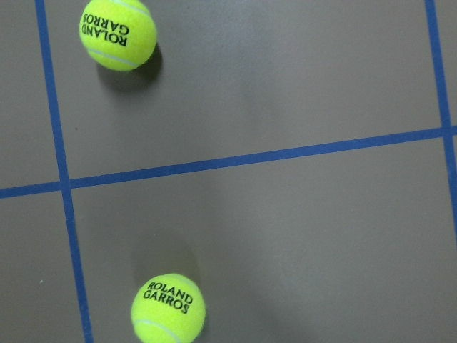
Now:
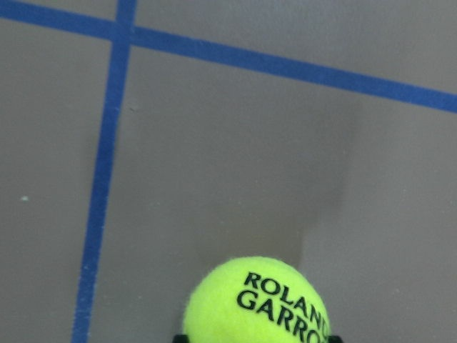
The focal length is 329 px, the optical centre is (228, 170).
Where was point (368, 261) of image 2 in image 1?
[230, 259]
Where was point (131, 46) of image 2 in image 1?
[71, 189]
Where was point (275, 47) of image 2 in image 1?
[139, 166]
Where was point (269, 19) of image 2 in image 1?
[131, 154]
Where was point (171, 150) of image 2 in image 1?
[106, 233]
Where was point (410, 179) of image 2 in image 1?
[235, 207]
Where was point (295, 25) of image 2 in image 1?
[145, 152]
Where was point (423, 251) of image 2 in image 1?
[259, 243]
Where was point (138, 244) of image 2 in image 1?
[105, 287]
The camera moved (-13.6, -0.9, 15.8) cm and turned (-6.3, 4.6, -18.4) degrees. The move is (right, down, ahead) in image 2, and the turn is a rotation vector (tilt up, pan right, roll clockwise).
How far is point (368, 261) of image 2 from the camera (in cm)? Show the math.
Same point in image 1: (230, 259)
Lens distortion: small
Without the rotation = (230, 259) rotated by (6.3, -4.6, 18.4) degrees = (182, 214)
Shift in x = 182 - 368 = -186 px
Pixels from centre = 182 - 228 = -46 px
Depth = (focal length * move right - pixels from centre * move ahead) / shift = (329 * (-13.6) - (-46) * 15.8) / (-186) = (-4474.4 - (-726.8)) / (-186) = -3747.6 / (-186) = 20.1 cm
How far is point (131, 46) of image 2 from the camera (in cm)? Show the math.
Same point in image 1: (71, 189)
Lens distortion: small
Without the rotation = (71, 189) rotated by (6.3, -4.6, 18.4) degrees = (44, 96)
Shift in x = 44 - 131 = -87 px
Pixels from centre = 44 - 228 = -184 px
Depth = (focal length * move right - pixels from centre * move ahead) / shift = (329 * (-13.6) - (-184) * 15.8) / (-87) = (-4474.4 - (-2907.2)) / (-87) = -1567.2 / (-87) = 18.0 cm
